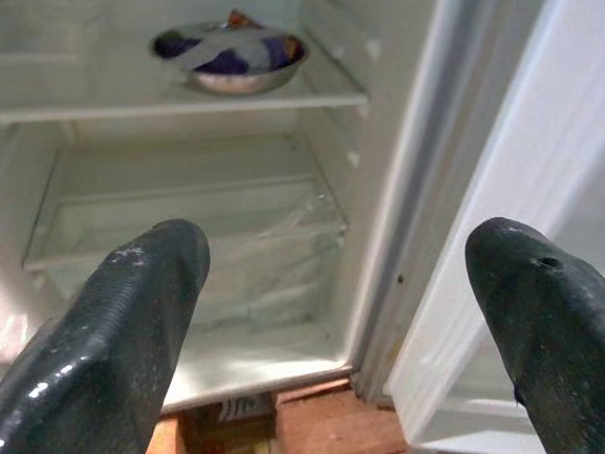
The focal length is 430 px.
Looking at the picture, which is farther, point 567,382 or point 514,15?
point 514,15

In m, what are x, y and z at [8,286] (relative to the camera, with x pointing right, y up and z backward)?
(-0.294, -0.060, -0.435)

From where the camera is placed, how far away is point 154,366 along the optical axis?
7.2 centimetres

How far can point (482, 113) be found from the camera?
307 mm

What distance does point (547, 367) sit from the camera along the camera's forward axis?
7.1 cm

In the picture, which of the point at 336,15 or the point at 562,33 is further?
the point at 336,15

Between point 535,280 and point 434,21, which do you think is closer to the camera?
point 535,280

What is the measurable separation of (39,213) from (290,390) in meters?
0.438

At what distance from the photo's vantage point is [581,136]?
0.244 meters

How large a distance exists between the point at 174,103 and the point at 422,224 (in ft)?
0.857

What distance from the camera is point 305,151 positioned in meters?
0.697

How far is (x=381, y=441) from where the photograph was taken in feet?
2.085

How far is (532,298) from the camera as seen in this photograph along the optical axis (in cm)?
7.5

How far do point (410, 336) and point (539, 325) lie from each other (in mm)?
438

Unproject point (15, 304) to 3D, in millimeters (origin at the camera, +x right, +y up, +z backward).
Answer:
(-295, -80, -446)

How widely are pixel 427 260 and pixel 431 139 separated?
0.394ft

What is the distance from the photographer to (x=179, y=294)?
0.084m

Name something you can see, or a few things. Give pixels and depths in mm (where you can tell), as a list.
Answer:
- metal bowl [230, 55]: 419 mm
- clear crisper drawer [260, 265]
